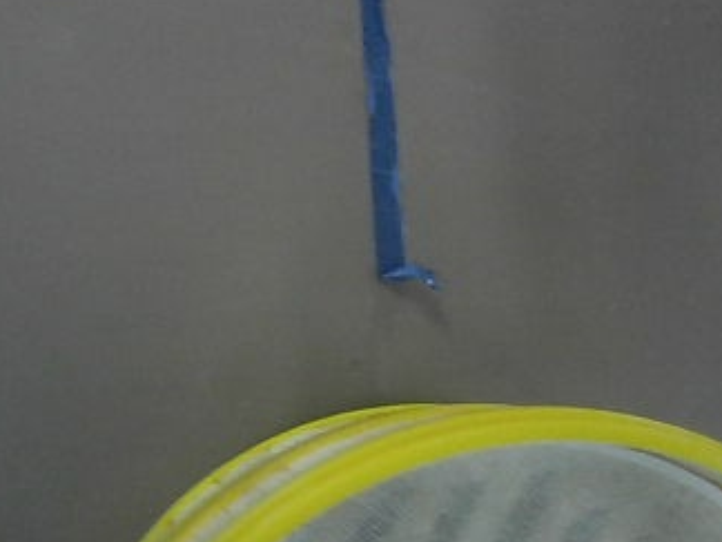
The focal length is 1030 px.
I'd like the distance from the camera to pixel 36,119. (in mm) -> 330 millimetres
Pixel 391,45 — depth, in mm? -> 354 millimetres
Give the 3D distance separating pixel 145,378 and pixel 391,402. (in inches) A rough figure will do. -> 3 inches
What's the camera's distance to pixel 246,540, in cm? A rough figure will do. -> 23 centimetres
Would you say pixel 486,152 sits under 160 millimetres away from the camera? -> no
